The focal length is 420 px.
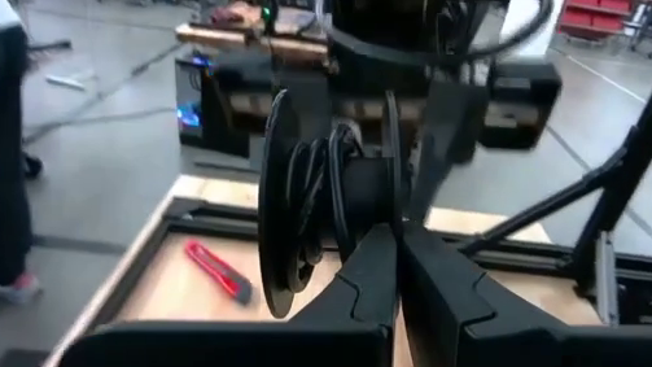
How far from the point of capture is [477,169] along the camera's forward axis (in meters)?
2.792

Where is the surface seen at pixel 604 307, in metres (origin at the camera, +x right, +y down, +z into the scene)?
(0.454, 0.204, 0.656)

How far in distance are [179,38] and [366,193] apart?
2.119 m

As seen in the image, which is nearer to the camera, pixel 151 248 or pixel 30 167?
pixel 151 248

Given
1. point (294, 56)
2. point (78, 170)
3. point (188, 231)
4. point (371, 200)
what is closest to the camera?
point (371, 200)

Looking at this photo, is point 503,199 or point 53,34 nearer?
point 503,199

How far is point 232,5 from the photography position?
246.3 cm

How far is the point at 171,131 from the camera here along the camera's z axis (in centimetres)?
274.5

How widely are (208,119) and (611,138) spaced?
3.206 meters

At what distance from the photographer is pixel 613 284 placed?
0.670 metres

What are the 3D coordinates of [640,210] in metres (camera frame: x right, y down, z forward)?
(1.974, 0.173, 2.483)

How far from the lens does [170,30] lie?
178.24 inches

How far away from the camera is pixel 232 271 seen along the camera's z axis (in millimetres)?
657

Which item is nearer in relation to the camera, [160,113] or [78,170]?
[78,170]

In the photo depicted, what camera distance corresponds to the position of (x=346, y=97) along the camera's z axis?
22.3 centimetres

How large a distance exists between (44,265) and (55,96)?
5.734ft

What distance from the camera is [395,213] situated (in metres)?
0.108

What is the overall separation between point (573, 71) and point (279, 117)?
5597 millimetres

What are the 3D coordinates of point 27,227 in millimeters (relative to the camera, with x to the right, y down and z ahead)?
(-1047, 154, 1552)

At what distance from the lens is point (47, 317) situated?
5.044 feet

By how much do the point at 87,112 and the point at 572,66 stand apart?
16.483 feet

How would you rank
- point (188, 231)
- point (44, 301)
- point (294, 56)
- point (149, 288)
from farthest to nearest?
point (294, 56) → point (44, 301) → point (188, 231) → point (149, 288)

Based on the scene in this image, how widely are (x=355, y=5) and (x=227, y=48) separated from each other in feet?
6.399
